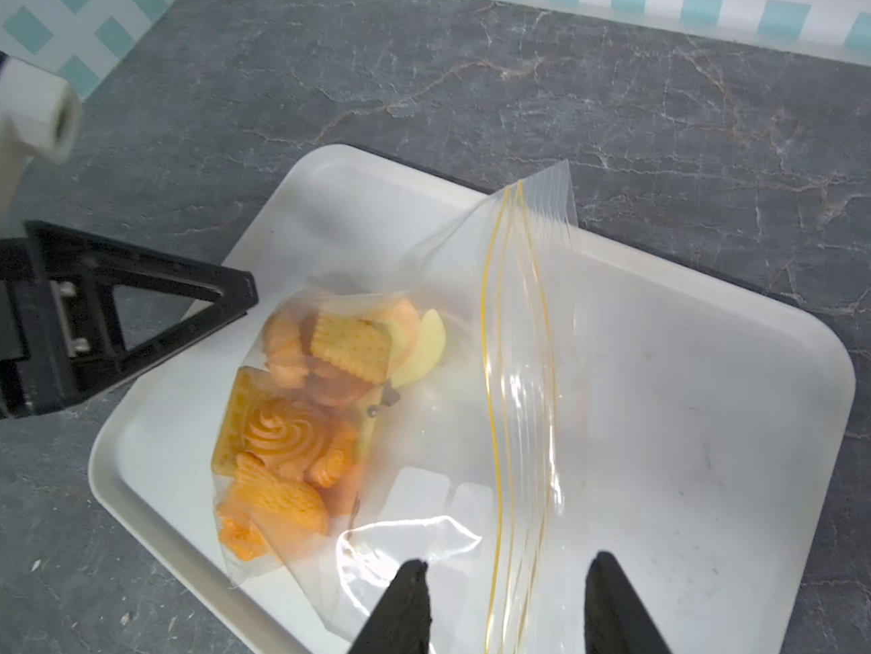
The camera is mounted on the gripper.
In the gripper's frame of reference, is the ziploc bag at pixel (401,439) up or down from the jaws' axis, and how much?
7.5 centimetres down.
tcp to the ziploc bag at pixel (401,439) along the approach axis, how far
14.3 centimetres.
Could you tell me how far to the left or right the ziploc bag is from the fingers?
5.8 centimetres left.
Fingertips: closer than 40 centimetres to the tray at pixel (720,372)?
Yes.
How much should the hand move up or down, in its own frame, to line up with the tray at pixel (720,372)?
3.7 centimetres down.
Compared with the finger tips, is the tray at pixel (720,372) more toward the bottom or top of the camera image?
Top.
